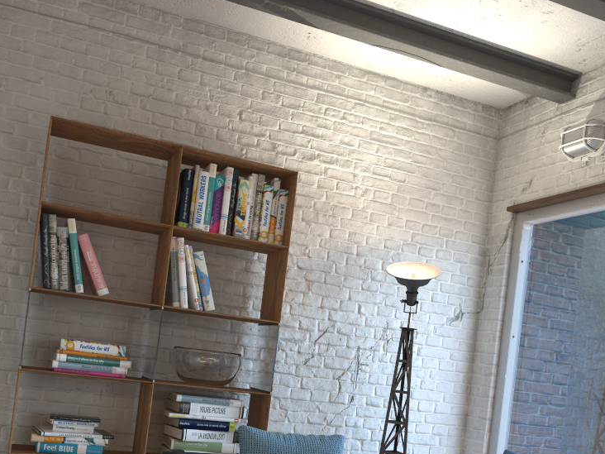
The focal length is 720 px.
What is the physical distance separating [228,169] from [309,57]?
108cm

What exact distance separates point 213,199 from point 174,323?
766 millimetres

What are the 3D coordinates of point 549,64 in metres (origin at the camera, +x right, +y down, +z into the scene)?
(1.46, -0.94, 4.49)

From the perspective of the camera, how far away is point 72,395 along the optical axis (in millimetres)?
3918

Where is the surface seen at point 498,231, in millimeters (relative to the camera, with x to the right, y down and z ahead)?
(1331, 38, 4957)

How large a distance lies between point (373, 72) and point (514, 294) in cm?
170

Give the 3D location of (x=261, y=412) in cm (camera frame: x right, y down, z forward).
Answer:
(-23, 104, 398)

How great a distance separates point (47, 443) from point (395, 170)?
2737mm

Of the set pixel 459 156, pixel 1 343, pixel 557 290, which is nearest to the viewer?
pixel 1 343

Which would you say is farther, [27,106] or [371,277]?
[371,277]

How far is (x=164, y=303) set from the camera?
4177mm

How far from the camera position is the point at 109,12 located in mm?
4296

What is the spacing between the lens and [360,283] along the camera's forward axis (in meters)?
4.66

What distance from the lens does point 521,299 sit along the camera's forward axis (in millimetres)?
4719

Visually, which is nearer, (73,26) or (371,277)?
(73,26)

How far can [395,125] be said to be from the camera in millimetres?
4900

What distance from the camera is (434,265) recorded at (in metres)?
4.89

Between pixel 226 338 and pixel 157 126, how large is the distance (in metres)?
1.28

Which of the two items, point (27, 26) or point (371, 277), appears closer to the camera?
point (27, 26)

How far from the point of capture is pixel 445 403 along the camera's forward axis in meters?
4.79

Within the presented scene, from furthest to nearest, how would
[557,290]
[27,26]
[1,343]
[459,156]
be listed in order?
1. [459,156]
2. [557,290]
3. [27,26]
4. [1,343]

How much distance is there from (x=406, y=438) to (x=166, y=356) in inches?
59.3

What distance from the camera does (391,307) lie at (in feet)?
15.5
